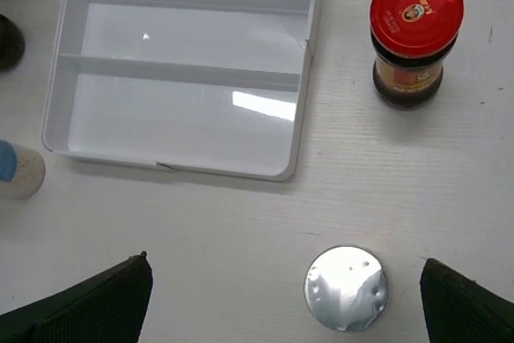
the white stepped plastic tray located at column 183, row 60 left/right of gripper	Left
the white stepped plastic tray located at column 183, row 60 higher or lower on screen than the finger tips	Higher
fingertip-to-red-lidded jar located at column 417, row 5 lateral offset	86 mm to the right
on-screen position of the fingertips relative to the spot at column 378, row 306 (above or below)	Above
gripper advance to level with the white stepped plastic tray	358 mm
